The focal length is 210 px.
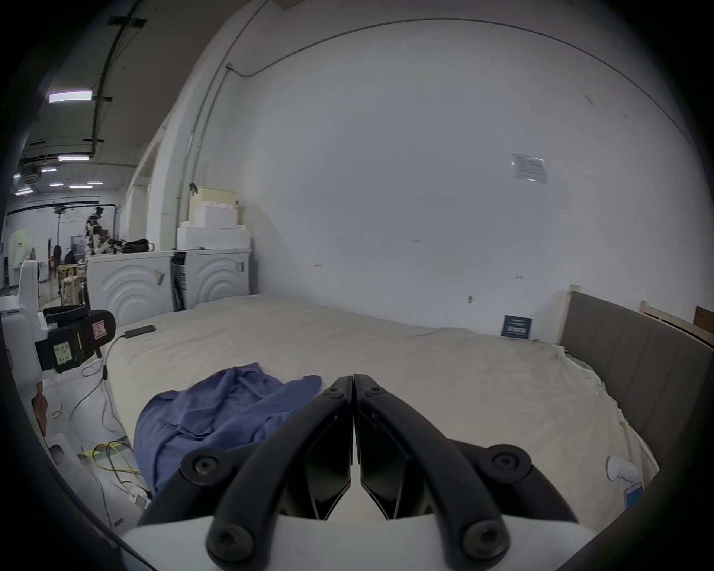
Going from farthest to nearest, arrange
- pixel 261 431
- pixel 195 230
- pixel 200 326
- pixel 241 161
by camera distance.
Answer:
pixel 241 161, pixel 195 230, pixel 200 326, pixel 261 431

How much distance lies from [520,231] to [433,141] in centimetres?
72.0

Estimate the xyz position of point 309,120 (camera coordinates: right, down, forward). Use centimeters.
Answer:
(-37.4, -131.0, 131.2)

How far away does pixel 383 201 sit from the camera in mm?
1187

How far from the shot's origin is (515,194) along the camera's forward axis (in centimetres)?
87.4

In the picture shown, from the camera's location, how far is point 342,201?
129.4cm

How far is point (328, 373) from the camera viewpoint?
1.958ft

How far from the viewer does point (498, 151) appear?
2.833ft

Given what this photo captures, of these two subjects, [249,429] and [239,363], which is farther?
[239,363]

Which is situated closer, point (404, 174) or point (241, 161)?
point (404, 174)

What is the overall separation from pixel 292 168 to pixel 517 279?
5.568ft

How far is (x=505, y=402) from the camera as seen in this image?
0.438 m

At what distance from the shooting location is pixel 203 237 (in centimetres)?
115.6

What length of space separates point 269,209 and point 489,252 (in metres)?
1.598

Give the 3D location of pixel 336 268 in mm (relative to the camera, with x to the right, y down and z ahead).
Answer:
(-136, -112, 1366)

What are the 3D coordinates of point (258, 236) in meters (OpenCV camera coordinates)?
(-0.836, -0.423, 1.637)

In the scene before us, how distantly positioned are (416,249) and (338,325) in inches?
23.41

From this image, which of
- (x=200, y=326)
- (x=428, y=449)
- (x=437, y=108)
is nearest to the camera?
(x=428, y=449)

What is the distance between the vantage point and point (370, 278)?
1278 millimetres

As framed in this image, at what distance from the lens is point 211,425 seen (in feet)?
1.035

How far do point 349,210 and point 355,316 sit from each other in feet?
2.157

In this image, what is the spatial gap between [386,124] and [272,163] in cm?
99.6

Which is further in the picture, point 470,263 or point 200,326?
point 470,263
